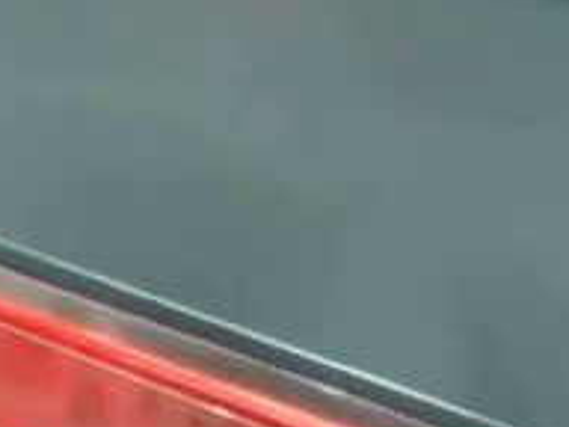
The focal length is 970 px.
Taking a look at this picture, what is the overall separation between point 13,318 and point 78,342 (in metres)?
0.013

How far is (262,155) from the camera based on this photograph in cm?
20.1

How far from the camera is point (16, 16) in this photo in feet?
0.746

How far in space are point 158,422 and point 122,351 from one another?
0.015 m

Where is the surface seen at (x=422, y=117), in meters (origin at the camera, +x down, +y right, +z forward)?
(-0.021, 0.029, 0.211)

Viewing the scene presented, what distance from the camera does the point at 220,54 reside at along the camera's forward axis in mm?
221

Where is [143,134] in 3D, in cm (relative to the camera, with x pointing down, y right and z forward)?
(-1.6, -3.0, 20.4)

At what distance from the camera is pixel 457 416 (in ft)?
0.538

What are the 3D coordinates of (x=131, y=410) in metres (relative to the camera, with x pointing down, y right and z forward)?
(0.035, -0.028, 0.173)

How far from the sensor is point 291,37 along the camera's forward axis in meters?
0.226

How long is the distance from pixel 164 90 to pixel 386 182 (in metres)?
0.053

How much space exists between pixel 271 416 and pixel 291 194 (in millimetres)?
49

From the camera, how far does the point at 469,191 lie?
198mm

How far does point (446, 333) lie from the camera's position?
17.4 centimetres

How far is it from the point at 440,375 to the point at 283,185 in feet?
0.168

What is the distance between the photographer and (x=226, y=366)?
16.7 centimetres

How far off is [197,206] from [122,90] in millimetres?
38

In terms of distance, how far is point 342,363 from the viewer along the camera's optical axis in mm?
169
